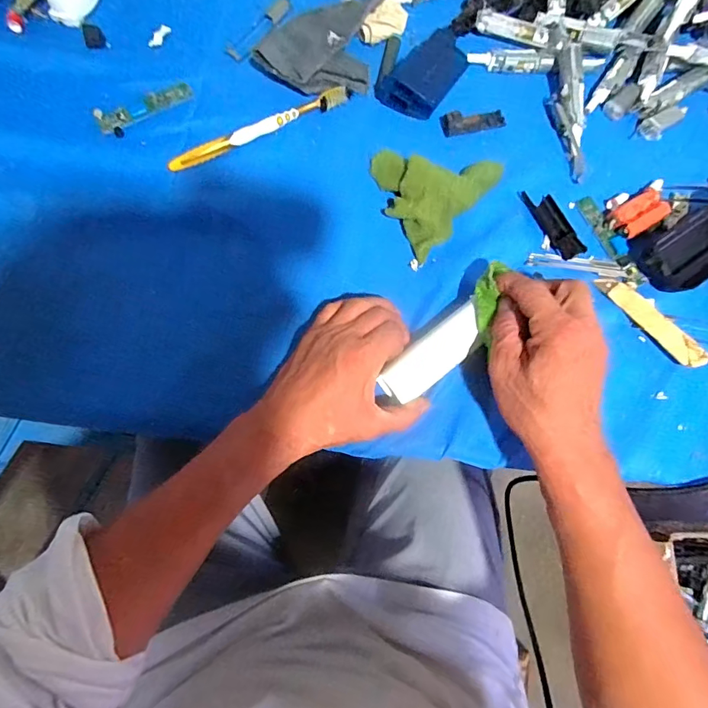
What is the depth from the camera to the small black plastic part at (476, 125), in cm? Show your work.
Edges: (440, 126), (503, 115)
Actual span across the line of sight ≈ 6.1 cm
Span in pixels = √((503 - 440)² + (126 - 115)²) = 64 px
Focal length ≈ 430 px
Depth = focal length · actual span / span in pixels = 430 · 6.1 / 64 = 41.0 cm
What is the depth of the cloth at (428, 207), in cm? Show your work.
Edges: (369, 170), (503, 170)
Actual span across the line of sight ≈ 11.8 cm
Span in pixels = 503 - 369 = 134 px
Depth = focal length · actual span / span in pixels = 430 · 11.8 / 134 = 37.9 cm
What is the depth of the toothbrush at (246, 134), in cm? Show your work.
Edges: (167, 169), (347, 91)
Actual span across the line of sight ≈ 18.8 cm
Span in pixels = √((347 - 167)² + (169 - 91)²) = 196 px
Depth = focal length · actual span / span in pixels = 430 · 18.8 / 196 = 41.2 cm
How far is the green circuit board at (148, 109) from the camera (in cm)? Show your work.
Edges: (96, 124), (192, 94)
Actual span across the line of sight ≈ 9.8 cm
Span in pixels = √((192 - 96)² + (124 - 94)²) = 101 px
Depth = focal length · actual span / span in pixels = 430 · 9.8 / 101 = 41.7 cm
